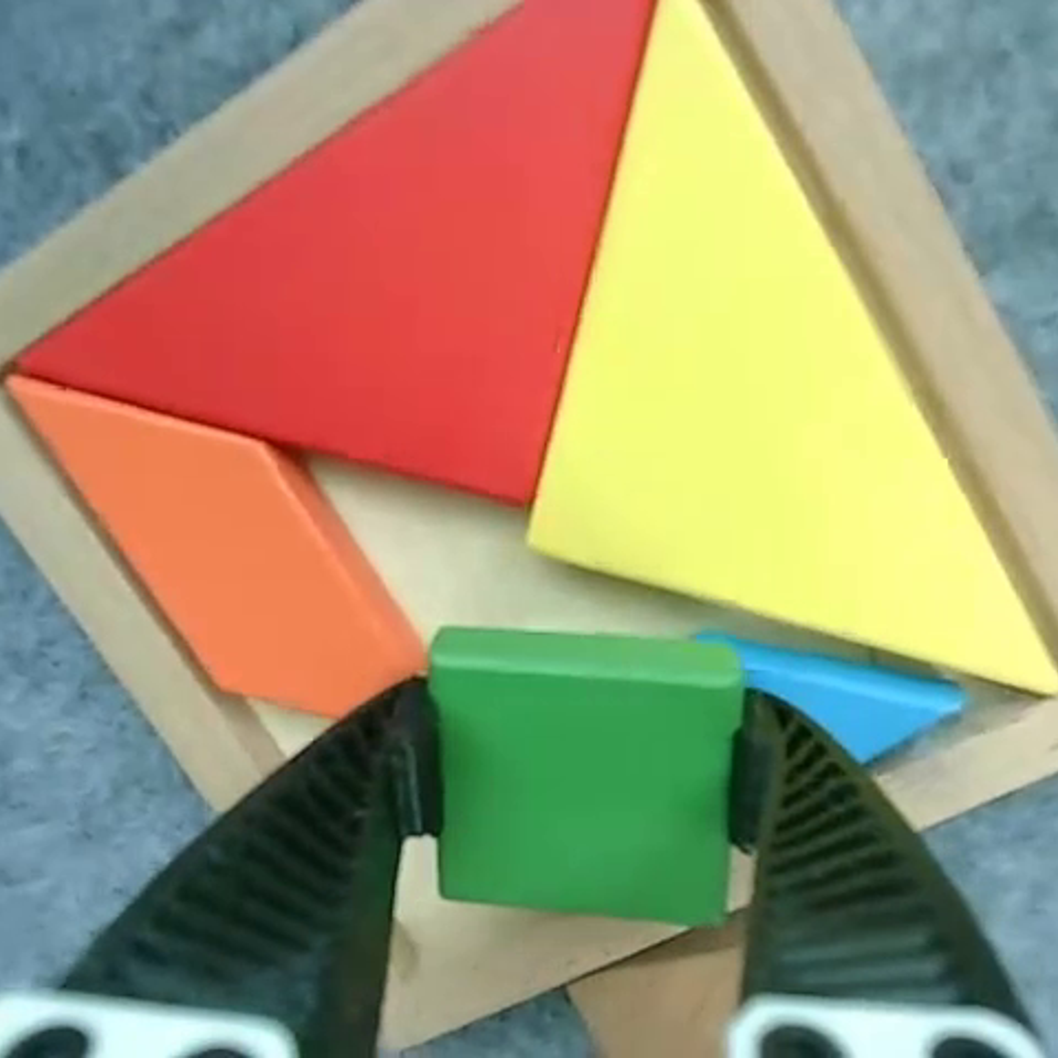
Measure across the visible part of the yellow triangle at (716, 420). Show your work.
Real size: about 4.6 cm
Endpoints: (531, 518), (880, 334)
Size in pixels = sqrt((880 - 531)^2 + (518 - 334)^2) = 395 px
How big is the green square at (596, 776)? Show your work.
Real size: about 3.4 cm
Endpoints: (443, 767), (729, 785)
Size in pixels = sqrt((729 - 443)^2 + (785 - 767)^2) = 287 px
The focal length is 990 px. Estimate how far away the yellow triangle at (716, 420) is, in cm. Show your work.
Depth = focal length * real size / size in pixels = 990 * 4.6 / 395 = 11.5 cm
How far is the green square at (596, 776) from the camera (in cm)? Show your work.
Depth = focal length * real size / size in pixels = 990 * 3.4 / 287 = 11.7 cm
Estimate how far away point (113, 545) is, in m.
0.137
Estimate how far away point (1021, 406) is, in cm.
11.6
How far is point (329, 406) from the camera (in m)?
0.124
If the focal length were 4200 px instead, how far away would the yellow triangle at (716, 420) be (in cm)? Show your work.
Depth = focal length * real size / size in pixels = 4200 * 4.6 / 395 = 48.9 cm
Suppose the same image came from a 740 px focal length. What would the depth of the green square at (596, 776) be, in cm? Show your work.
Depth = focal length * real size / size in pixels = 740 * 3.4 / 287 = 8.8 cm
